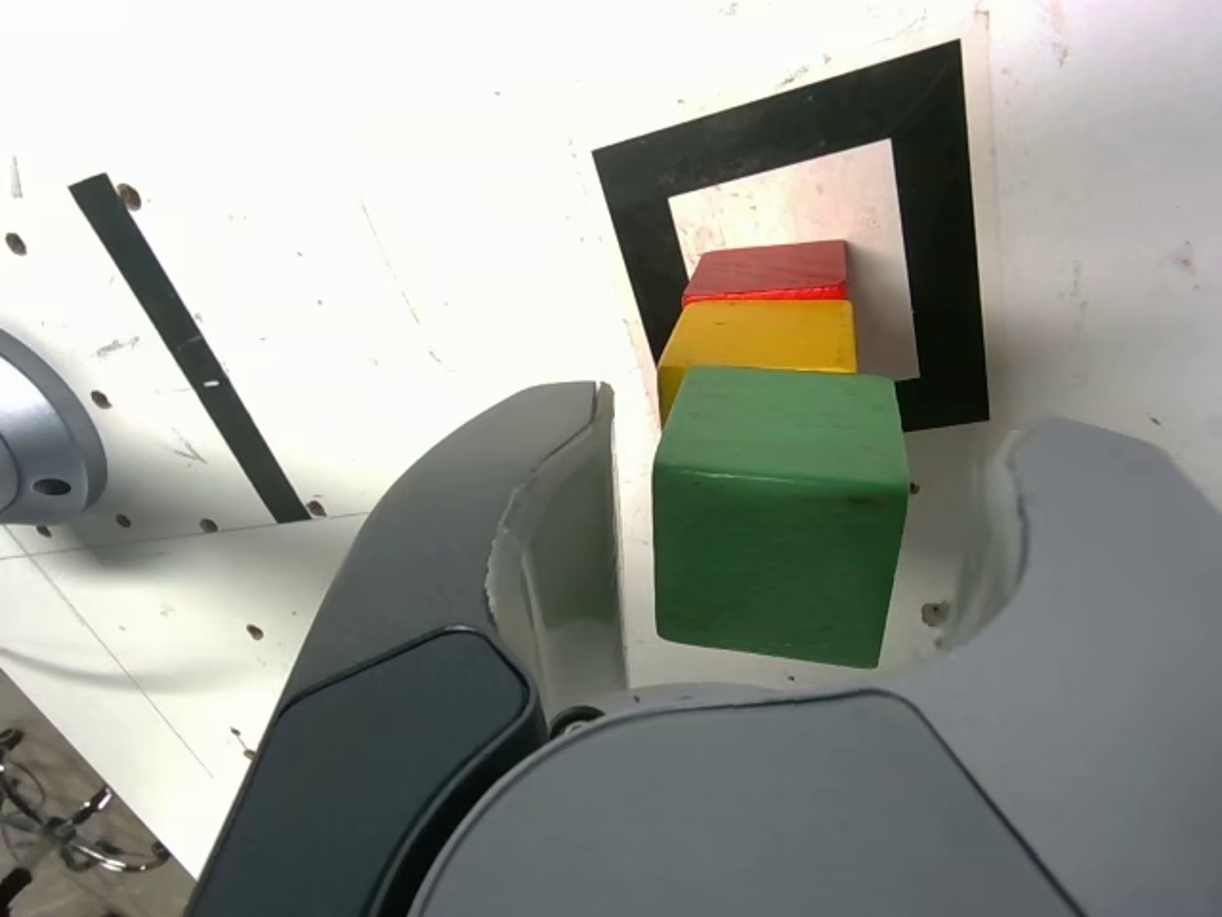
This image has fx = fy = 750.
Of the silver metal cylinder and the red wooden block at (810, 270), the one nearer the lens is the red wooden block.
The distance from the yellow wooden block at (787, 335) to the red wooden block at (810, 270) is four centimetres.
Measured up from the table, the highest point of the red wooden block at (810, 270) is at four centimetres.
